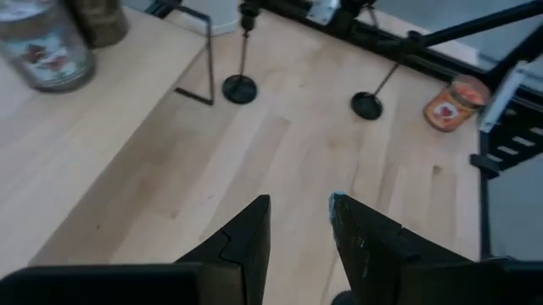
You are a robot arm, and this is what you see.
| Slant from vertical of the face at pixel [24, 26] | 2° |
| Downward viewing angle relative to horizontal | 59° |
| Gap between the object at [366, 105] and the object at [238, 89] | 19.3 centimetres |
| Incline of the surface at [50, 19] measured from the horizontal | 88° |
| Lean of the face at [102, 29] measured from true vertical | 0° |
